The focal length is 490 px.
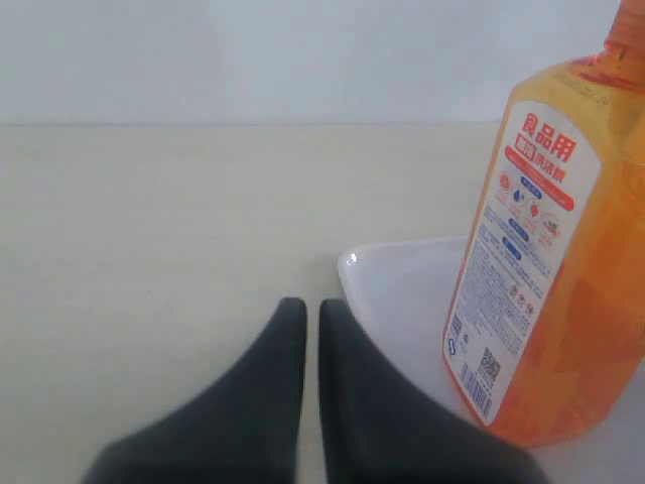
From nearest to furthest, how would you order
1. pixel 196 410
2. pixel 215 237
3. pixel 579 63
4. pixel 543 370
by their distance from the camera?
pixel 196 410 → pixel 579 63 → pixel 543 370 → pixel 215 237

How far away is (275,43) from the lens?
0.608m

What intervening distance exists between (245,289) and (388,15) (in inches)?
15.43

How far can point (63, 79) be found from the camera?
1.997 feet

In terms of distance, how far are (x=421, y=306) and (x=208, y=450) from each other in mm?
341

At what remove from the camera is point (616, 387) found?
0.893 feet

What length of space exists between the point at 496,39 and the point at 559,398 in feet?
1.637

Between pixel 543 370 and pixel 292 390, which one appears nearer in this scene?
pixel 292 390

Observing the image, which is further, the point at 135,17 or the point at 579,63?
the point at 135,17

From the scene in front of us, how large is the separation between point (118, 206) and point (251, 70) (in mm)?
248

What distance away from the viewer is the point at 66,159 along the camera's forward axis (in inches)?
22.18

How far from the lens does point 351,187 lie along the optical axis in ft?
1.760

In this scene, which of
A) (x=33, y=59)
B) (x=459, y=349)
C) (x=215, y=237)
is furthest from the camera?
(x=33, y=59)

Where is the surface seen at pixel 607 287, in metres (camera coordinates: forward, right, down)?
(0.211, 0.120, 0.029)

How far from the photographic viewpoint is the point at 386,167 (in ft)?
1.898

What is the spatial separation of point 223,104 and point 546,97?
1.666ft

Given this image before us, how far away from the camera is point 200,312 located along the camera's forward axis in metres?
0.368

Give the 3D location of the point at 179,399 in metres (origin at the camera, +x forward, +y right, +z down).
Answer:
(0.304, -0.086, 0.110)

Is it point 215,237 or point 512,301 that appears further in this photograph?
point 215,237

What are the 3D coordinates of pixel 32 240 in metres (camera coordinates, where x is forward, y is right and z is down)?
(0.435, -0.249, 0.018)

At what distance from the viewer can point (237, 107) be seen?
2.144 feet

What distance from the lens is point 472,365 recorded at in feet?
0.936

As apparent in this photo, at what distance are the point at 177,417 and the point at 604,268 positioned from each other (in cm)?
19.5
